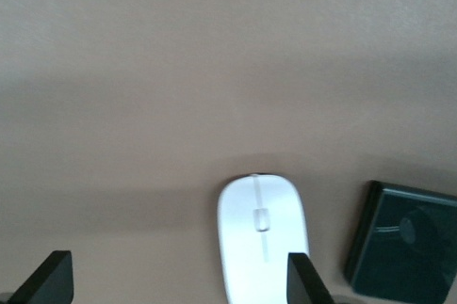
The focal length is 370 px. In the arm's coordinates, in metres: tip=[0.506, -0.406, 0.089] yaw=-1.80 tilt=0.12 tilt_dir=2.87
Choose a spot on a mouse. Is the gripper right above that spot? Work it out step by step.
Mouse: pixel (261, 213)
Where the gripper would land: (188, 194)
Offset right in the image ≈ 0.049 m
Offset up in the image ≈ -0.007 m
Image right, in the arm's axes = (cos(yaw), sin(yaw)) = (cos(-1.80), sin(-1.80)) = (-0.227, -0.974)
Image up, in the arm's axes = (-sin(yaw), cos(yaw)) = (0.974, -0.227)
Move = offset right × image right + offset up × image up = 0.049 × (-0.227, -0.974) + (-0.007) × (0.974, -0.227) = (-0.018, -0.046) m
Target = tip + move = (0.506, -0.406) + (-0.018, -0.046) = (0.488, -0.452) m
Length of the move = √((-0.018)² + (-0.046)²) = 0.049 m
Lined up (within 0.02 m)? 0.049 ≥ 0.02, so no
